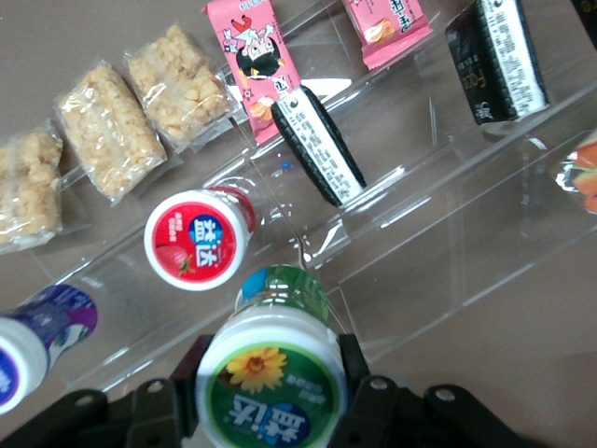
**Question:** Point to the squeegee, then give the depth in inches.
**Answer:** not found

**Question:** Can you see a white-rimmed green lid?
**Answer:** yes

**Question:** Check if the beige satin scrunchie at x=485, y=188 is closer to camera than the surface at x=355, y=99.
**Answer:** beige satin scrunchie not visible

